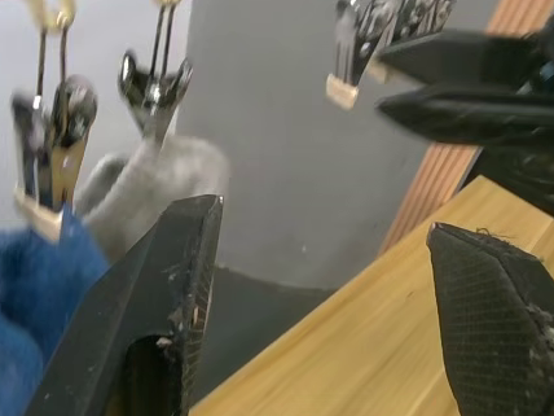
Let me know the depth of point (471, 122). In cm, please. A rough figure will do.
Approximately 18 cm.
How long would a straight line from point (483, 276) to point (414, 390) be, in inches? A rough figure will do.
About 13 in.
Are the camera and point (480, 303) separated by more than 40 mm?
yes
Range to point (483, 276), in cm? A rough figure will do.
Close to 8 cm.
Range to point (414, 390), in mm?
I'd estimate 389 mm.
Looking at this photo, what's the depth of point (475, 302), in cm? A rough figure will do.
It's 8 cm away.
